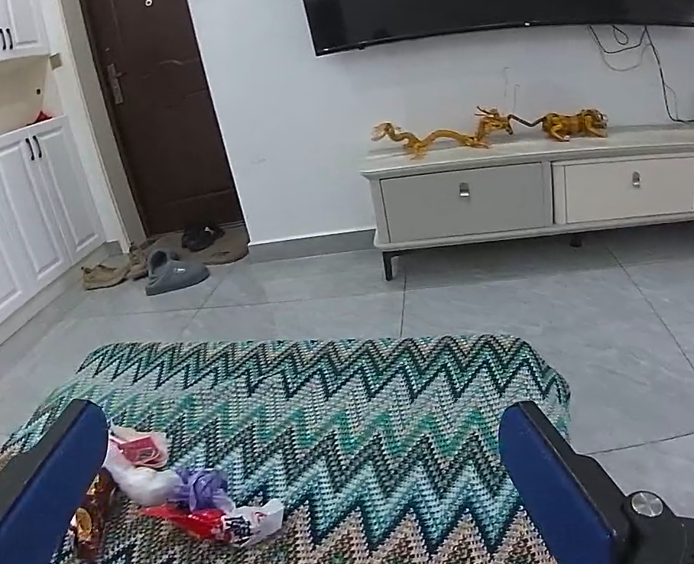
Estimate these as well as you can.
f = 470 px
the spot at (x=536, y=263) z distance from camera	5 feet.
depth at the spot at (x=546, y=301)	5 feet.
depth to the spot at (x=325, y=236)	7 feet.
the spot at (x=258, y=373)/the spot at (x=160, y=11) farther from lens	The spot at (x=160, y=11).
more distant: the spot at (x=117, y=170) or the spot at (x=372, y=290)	The spot at (x=117, y=170).
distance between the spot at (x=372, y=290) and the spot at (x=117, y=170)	6 feet.
